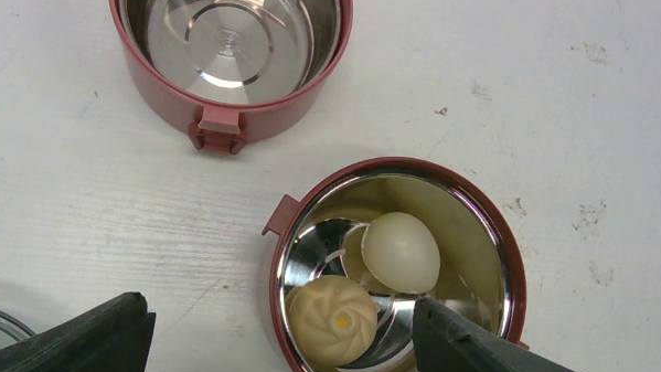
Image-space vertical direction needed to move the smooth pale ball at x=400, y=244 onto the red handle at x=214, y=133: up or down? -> Up
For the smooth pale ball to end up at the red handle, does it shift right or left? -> Left
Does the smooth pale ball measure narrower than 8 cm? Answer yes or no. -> Yes
